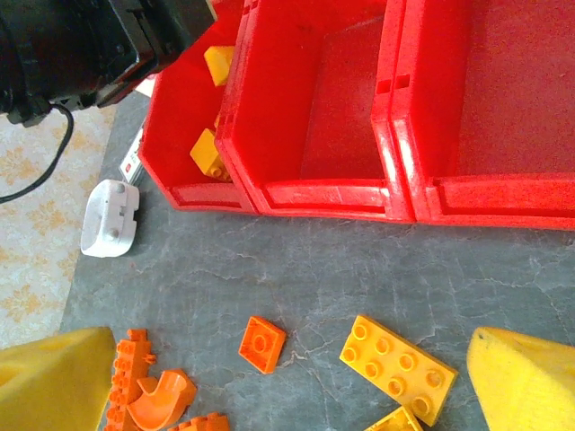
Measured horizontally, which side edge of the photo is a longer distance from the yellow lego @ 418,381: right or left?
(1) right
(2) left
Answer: 2
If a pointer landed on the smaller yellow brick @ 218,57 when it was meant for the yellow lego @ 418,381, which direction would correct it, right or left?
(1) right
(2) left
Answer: 1
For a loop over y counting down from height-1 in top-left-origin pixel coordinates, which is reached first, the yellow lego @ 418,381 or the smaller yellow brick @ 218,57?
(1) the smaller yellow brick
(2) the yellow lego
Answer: 2
